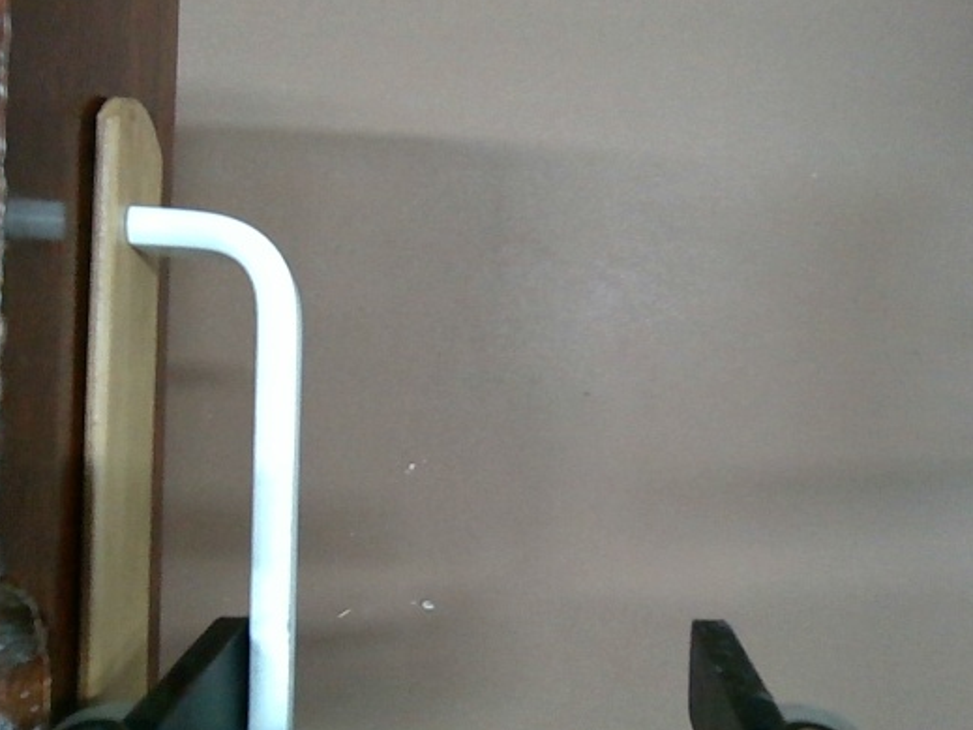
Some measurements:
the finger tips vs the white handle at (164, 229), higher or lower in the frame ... lower
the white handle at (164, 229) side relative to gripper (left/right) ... left
